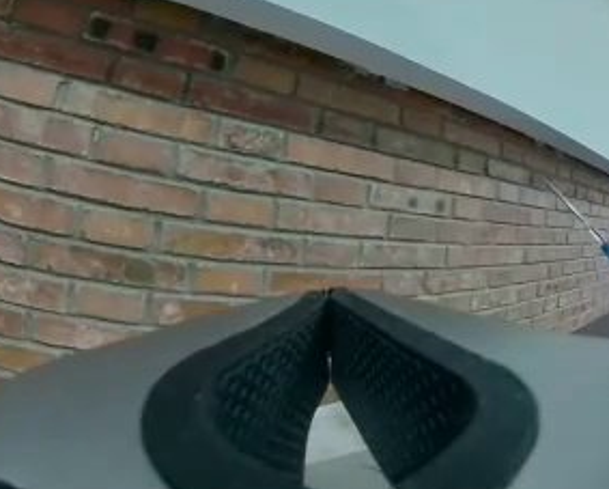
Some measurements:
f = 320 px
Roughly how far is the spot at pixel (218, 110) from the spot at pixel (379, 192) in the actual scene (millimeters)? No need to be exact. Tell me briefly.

approx 349 millimeters

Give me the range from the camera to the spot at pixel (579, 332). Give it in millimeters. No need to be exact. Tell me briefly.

Approximately 1175 millimeters.

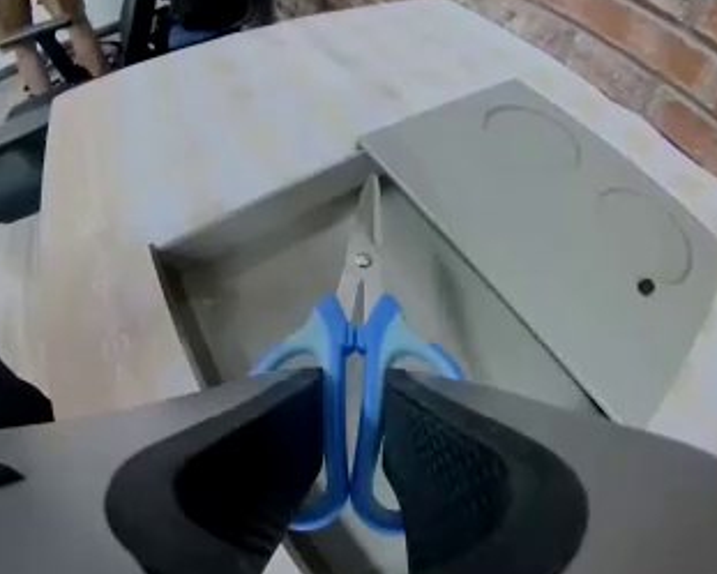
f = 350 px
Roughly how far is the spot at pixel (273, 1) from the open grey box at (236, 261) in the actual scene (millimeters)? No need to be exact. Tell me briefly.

approx 1283 millimeters

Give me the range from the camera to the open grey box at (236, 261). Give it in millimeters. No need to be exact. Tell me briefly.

Approximately 226 millimeters.

